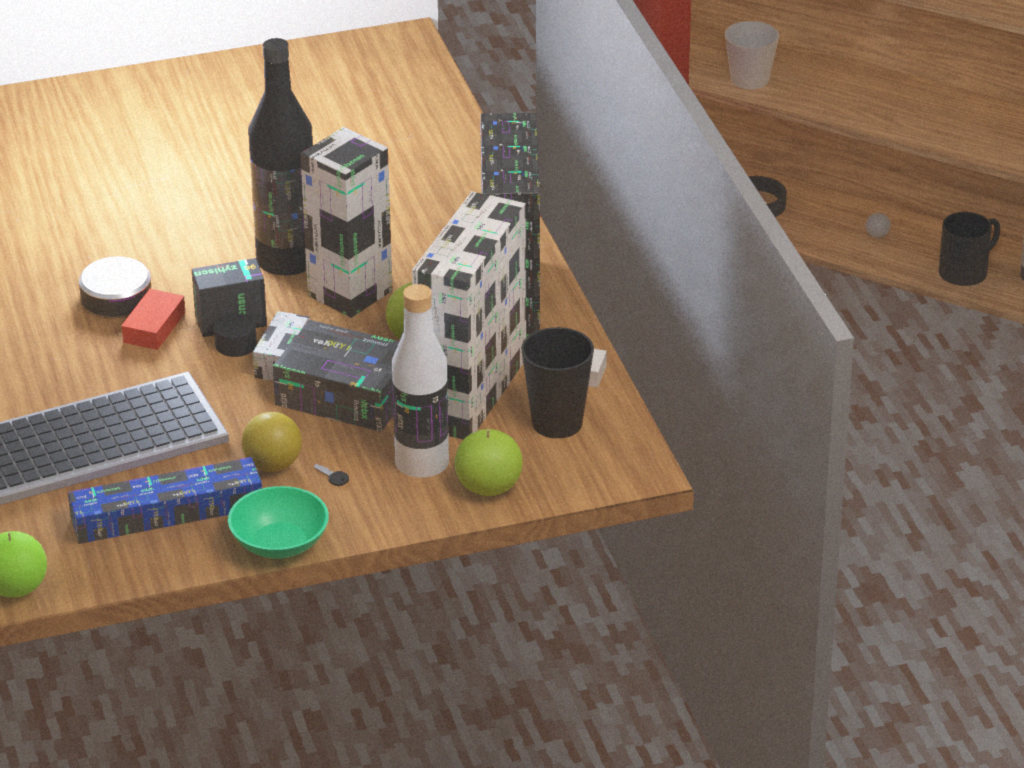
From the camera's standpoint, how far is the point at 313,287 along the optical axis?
13.023ft

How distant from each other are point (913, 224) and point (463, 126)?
1.281 metres

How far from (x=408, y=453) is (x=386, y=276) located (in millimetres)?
349

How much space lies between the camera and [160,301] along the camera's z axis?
12.914 feet

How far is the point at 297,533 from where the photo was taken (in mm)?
3622

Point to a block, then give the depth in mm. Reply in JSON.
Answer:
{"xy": [153, 319], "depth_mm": 3907}

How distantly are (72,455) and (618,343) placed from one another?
997mm

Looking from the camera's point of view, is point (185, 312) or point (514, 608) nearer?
point (185, 312)

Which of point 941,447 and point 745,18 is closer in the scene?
point 941,447

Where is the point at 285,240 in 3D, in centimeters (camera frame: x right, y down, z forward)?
(-27.1, -17.2, 399.0)

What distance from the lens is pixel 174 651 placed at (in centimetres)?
455.3

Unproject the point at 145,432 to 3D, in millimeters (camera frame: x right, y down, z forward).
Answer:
(-412, 54, 3746)

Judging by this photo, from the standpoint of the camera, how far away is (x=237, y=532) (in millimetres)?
3600

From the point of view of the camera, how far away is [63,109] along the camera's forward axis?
432.4cm

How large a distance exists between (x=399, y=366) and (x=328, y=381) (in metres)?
0.156

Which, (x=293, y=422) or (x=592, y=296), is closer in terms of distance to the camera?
(x=293, y=422)

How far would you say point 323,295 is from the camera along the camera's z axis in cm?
396.4

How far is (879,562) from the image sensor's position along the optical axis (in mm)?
4697
